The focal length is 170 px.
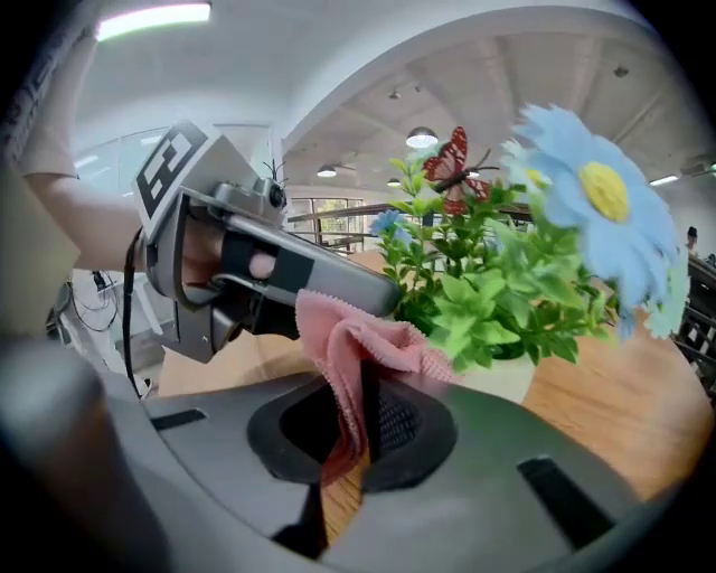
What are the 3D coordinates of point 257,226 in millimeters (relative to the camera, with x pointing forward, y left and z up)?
(83, 56, 30)

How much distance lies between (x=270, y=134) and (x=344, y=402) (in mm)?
2762

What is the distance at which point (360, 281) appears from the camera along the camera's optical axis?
0.10 metres

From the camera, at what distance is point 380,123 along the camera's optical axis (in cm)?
319.4

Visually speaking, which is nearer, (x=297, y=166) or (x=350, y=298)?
(x=350, y=298)

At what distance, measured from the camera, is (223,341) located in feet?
0.30

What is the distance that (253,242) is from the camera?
0.09 m

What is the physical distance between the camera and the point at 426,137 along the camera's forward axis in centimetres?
194.5

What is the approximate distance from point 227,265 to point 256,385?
7.2 cm

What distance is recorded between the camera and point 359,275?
3.73 inches

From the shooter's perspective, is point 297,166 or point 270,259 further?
point 297,166

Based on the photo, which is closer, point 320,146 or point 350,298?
point 350,298

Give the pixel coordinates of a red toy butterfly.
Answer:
[454,163]

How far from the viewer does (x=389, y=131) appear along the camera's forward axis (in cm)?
353.0

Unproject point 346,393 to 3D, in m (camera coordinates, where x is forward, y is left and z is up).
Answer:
(0.086, 0.007, -0.064)

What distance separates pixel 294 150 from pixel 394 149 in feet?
9.72

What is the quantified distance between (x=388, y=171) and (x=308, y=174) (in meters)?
2.77

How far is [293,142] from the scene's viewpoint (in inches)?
73.69
